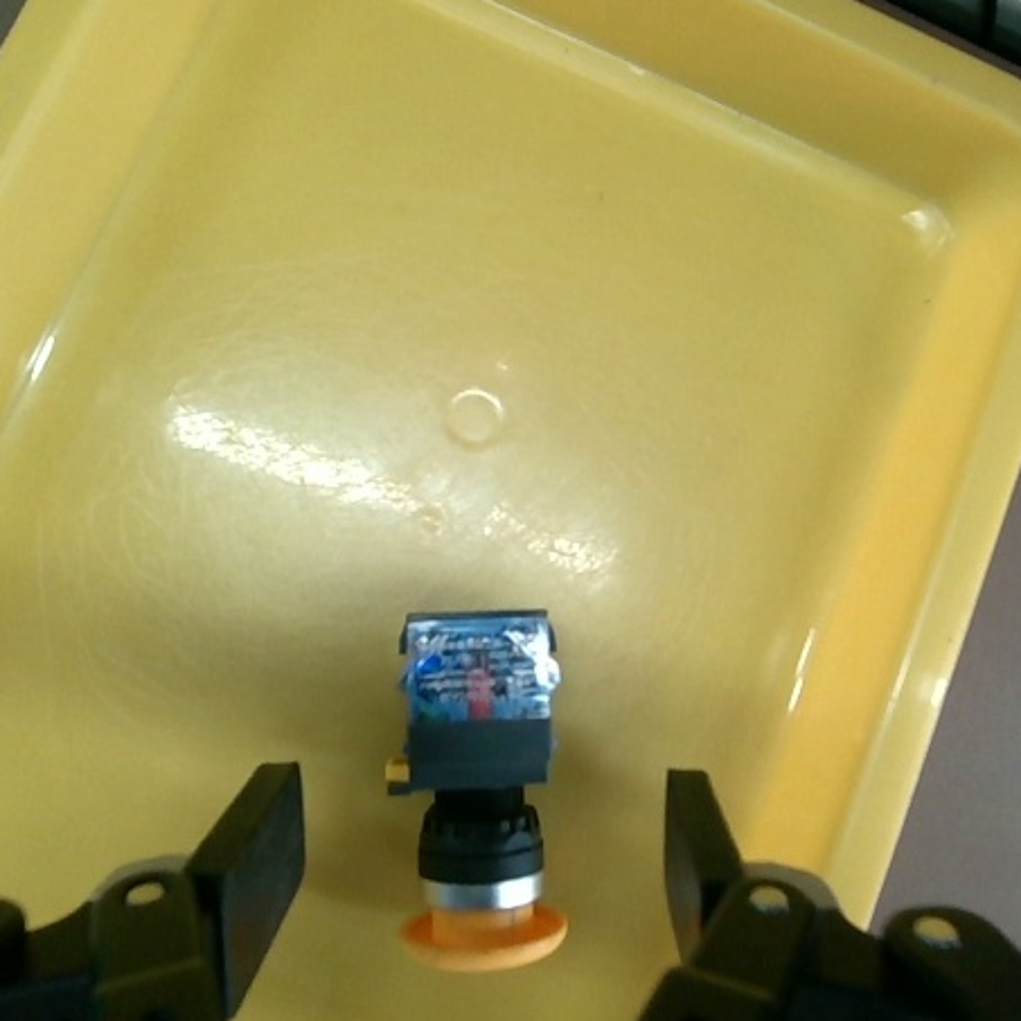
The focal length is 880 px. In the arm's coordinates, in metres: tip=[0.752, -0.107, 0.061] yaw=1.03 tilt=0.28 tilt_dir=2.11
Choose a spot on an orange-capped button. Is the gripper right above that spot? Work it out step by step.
Orange-capped button: at (474, 787)
Spot straight below the gripper: (477, 775)
Error right in the picture ≈ 0.000 m
Error up in the picture ≈ -0.004 m
Picture right, in the arm's axes = (cos(yaw), sin(yaw)) = (cos(1.03), sin(1.03)) = (0.515, 0.857)
Picture up, in the arm's axes = (-sin(yaw), cos(yaw)) = (-0.857, 0.515)
Move = error right · picture right + error up · picture up = 0.000 · (0.515, 0.857) + (-0.004) · (-0.857, 0.515) = (0.003, -0.002) m
Target = tip + move = (0.752, -0.107) + (0.003, -0.002) = (0.755, -0.109) m
Length of the move = √(0.003² + (-0.002)²) = 0.004 m
Lined up (within 0.02 m)? 0.004 < 0.02, so yes
